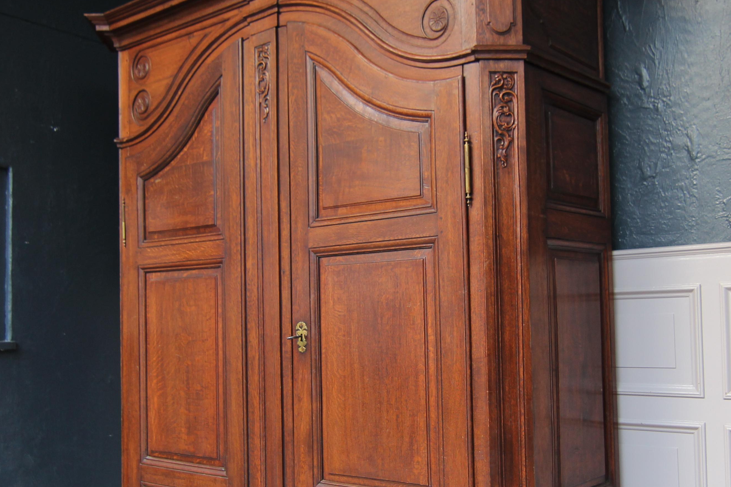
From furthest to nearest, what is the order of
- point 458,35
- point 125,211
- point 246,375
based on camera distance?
1. point 125,211
2. point 246,375
3. point 458,35

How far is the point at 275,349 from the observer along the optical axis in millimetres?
2539

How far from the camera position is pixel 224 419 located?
270 centimetres

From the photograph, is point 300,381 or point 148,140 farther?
point 148,140

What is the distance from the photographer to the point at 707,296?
2.34m

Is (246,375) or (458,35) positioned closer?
(458,35)

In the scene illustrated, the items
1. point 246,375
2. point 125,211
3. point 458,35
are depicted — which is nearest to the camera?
point 458,35

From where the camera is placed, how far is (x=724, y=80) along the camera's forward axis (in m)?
2.40

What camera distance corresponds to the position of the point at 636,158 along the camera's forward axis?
8.30 feet

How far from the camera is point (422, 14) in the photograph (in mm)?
2273

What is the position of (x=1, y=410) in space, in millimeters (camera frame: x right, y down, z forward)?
(-1528, 709, 3352)

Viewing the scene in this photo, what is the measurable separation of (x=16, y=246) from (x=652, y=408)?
105 inches

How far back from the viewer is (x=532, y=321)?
2.10m

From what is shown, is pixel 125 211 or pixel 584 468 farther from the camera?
pixel 125 211

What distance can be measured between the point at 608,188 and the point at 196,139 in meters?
1.44

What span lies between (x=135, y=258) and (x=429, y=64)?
1467 mm

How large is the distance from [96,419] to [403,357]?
202 cm

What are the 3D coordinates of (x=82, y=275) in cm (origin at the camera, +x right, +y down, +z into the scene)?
(-130, 15, 369)

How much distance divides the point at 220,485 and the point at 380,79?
1458mm

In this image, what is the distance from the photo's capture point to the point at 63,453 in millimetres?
3516

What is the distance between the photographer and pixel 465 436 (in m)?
2.08

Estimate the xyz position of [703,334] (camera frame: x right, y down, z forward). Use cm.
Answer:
(103, 28, 234)

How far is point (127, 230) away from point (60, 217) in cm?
69
